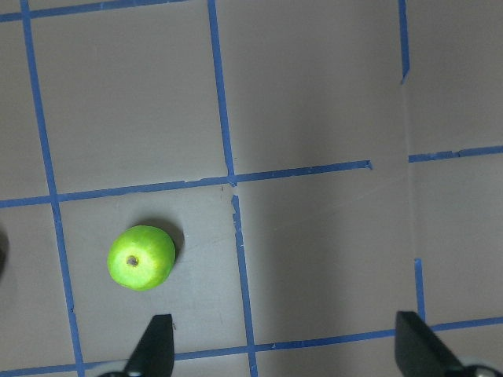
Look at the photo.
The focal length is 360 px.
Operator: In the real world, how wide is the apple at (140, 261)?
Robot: I'd say 7 cm.
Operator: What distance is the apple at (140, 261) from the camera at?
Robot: The apple at (140, 261) sits about 43 cm away.
